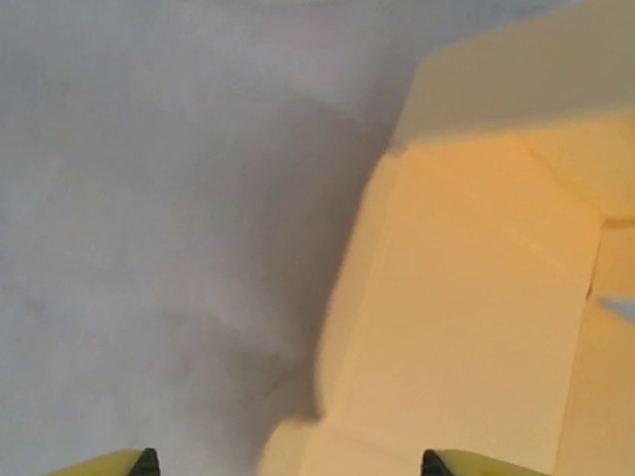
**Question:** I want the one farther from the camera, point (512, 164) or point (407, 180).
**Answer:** point (512, 164)

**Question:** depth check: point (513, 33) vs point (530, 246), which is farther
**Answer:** point (530, 246)

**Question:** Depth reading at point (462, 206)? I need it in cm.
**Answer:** approx. 23.8 centimetres

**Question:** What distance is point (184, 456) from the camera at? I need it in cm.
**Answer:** approx. 20.2 centimetres

